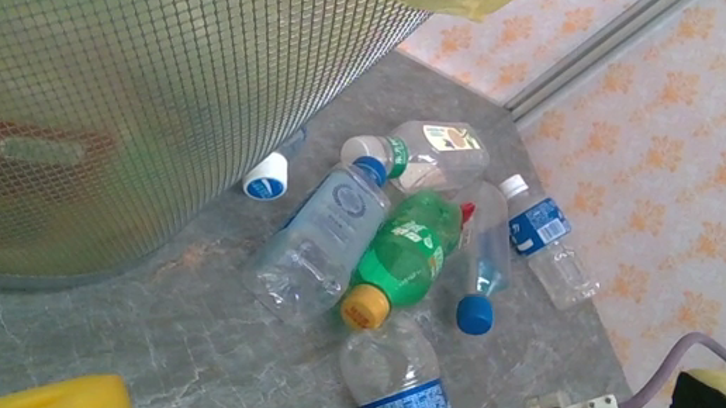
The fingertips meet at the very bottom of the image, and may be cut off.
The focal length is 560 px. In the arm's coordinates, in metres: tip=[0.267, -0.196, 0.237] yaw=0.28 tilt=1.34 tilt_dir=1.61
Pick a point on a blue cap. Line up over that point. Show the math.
Blue cap: pixel (473, 311)
Where the gripper would land: below the image
Offset right in the image ≈ 0.258 m
Offset up in the image ≈ 0.219 m
Image right, in the arm's axes = (cos(yaw), sin(yaw)) = (cos(0.28), sin(0.28)) = (0.961, 0.276)
Image up, in the arm's axes = (-sin(yaw), cos(yaw)) = (-0.276, 0.961)
Move = offset right * image right + offset up * image up = 0.258 * (0.961, 0.276) + 0.219 * (-0.276, 0.961) = (0.187, 0.282) m
Target = tip + move = (0.267, -0.196) + (0.187, 0.282) = (0.454, 0.086) m
Length of the move = sqrt(0.187^2 + 0.282^2) = 0.338 m
Lined up to begin with (within 0.02 m)? 0.338 >= 0.02, so no
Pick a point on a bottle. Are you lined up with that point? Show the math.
Bottle: pixel (389, 363)
Where the gripper would land: below the image
Offset right in the image ≈ 0.173 m
Offset up in the image ≈ 0.146 m
Image right, in the arm's axes = (cos(yaw), sin(yaw)) = (cos(0.28), sin(0.28)) = (0.961, 0.276)
Image up, in the arm's axes = (-sin(yaw), cos(yaw)) = (-0.276, 0.961)
Move = offset right * image right + offset up * image up = 0.173 * (0.961, 0.276) + 0.146 * (-0.276, 0.961) = (0.126, 0.188) m
Target = tip + move = (0.267, -0.196) + (0.126, 0.188) = (0.393, -0.008) m
Length of the move = sqrt(0.126^2 + 0.188^2) = 0.226 m
Lined up (within 0.02 m)? 0.226 >= 0.02, so no
